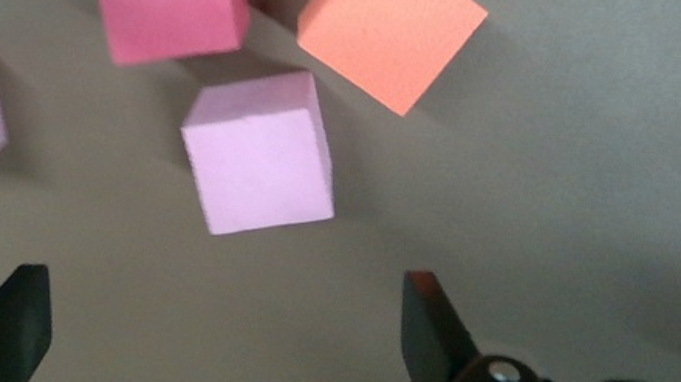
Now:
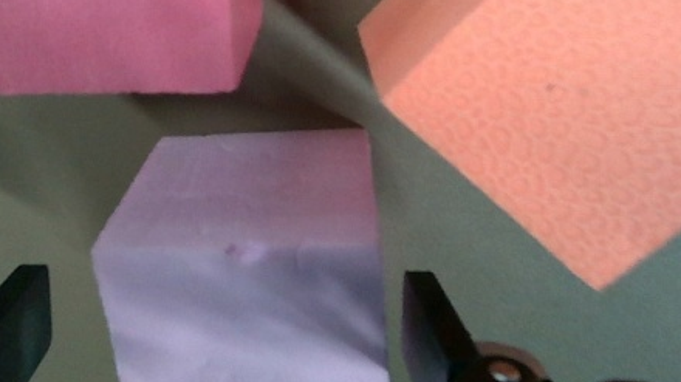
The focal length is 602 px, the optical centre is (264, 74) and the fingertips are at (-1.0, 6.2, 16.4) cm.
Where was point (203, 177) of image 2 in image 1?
[229, 99]
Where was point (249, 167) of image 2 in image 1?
[251, 93]
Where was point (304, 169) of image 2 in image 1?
[277, 89]
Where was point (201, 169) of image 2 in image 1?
[227, 96]
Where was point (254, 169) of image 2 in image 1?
[253, 93]
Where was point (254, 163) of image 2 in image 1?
[253, 91]
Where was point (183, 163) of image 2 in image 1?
[218, 95]
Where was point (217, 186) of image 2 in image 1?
[236, 101]
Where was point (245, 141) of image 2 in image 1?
[247, 83]
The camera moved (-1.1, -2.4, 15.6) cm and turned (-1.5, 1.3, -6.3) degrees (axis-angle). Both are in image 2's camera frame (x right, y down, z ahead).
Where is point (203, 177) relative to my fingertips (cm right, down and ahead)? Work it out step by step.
Match in image 1: (229, 99)
Lens distortion: small
With the camera's turn undone = (229, 99) rotated by (1.5, -1.3, 6.3) degrees = (214, 79)
Shift in y = 79 − 177 = -98 px
Pixels from centre = 79 − 74 = 5 px
Depth = (focal length × move down − pixels from centre × move ahead) ÷ shift = (602 × (-2.4) − 5 × 15.6) ÷ (-98) = (-1444.8 − 78) ÷ (-98) = -1522.8 ÷ (-98) = 15.5 cm
Right of the camera = (x − centre x) × depth ÷ focal length = (203 − 264) × 15.5 ÷ 602 = -1.6 cm
Down from the camera = (y − centre y) × depth ÷ focal length = (177 − 74) × 15.5 ÷ 602 = 2.7 cm
Offset = (right, down, depth) − fingertips = (-1.6, 2.7, 15.5) − (-1.0, 6.2, 16.4) = (-0.6, -3.5, -0.9) cm
Would closing now pinch that exact spot? no
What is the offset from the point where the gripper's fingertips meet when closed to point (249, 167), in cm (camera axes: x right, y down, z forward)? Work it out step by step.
Match in image 1: (251, 93)
Lens distortion: small
With the camera's turn undone = (251, 93) rotated by (1.5, -1.3, 6.3) degrees = (236, 75)
Shift in y = 75 − 167 = -92 px
Pixels from centre = 75 − 74 = 1 px
Depth = (focal length × move down − pixels from centre × move ahead) ÷ shift = (602 × (-2.4) − 1 × 15.6) ÷ (-92) = (-1444.8 − 15.6) ÷ (-92) = -1460.4 ÷ (-92) = 15.9 cm
Right of the camera = (x − centre x) × depth ÷ focal length = (249 − 264) × 15.9 ÷ 602 = -0.4 cm
Down from the camera = (y − centre y) × depth ÷ focal length = (167 − 74) × 15.9 ÷ 602 = 2.5 cm
Offset = (right, down, depth) − fingertips = (-0.4, 2.5, 15.9) − (-1.0, 6.2, 16.4) = (0.6, -3.7, -0.5) cm
Would closing now pinch that exact spot? no
